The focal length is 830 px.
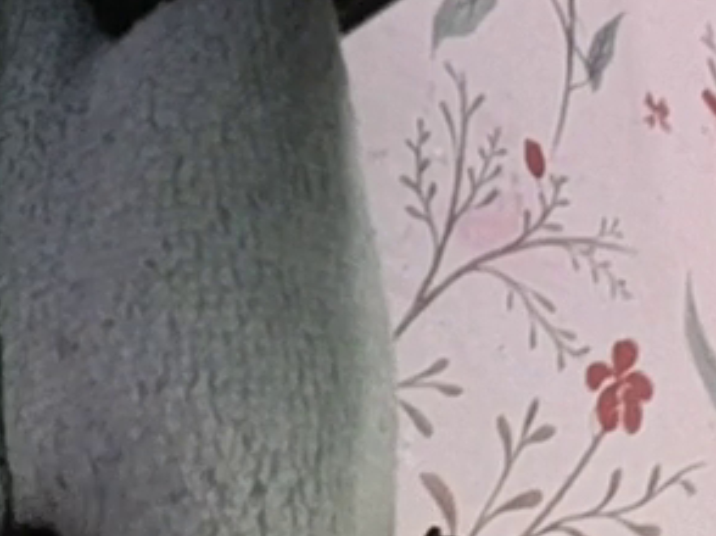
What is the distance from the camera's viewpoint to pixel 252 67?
92 millimetres

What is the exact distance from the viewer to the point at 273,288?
87 mm

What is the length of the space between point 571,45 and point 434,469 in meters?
0.101

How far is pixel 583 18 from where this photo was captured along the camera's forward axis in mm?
186

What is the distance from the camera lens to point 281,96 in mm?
93

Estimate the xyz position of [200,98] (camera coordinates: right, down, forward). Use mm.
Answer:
(-18, -19, 91)

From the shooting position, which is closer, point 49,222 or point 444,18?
point 49,222

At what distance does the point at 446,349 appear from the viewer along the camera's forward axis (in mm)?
141

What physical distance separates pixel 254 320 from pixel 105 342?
0.053 feet

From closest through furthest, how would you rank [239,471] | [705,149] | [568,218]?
[239,471] → [568,218] → [705,149]

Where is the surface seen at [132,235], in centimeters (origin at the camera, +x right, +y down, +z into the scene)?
(-2.4, -0.3, 8.8)

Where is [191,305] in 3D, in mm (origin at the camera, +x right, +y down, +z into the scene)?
(-17, 4, 85)

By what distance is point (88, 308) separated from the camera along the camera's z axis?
88 millimetres

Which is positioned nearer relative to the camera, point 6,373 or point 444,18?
point 6,373

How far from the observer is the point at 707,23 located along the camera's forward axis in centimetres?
21.1

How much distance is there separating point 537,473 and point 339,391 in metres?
0.069

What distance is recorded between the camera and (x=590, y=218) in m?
0.166

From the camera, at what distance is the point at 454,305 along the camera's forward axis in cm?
14.4

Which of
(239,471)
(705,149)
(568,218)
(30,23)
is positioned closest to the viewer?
(239,471)

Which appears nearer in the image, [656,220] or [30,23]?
[30,23]

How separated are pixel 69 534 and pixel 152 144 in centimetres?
4.4

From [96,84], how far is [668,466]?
0.127 m
